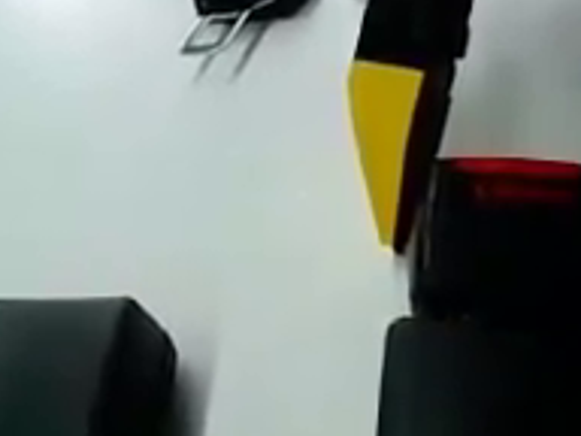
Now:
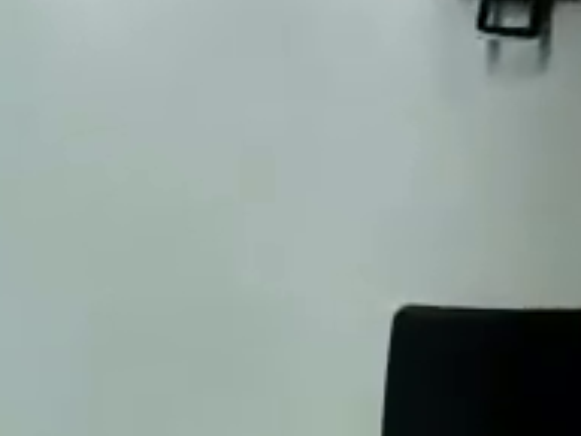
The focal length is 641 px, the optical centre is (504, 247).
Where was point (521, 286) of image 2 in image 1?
[138, 284]
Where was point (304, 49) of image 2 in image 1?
[67, 101]
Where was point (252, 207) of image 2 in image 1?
out of view
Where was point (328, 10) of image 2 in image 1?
[97, 66]
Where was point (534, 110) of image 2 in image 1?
[206, 138]
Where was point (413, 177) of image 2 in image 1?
[97, 199]
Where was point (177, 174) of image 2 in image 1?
out of view
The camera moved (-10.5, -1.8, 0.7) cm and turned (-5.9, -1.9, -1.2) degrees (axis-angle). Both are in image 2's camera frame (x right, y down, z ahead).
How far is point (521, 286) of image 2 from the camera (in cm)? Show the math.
In image 1: (138, 284)
Lens distortion: too large to triangulate
Depth by eye ≈ 16.1 cm
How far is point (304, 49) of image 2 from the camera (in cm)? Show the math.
In image 1: (67, 101)
Lens distortion: too large to triangulate
Depth by eye ≈ 21.2 cm
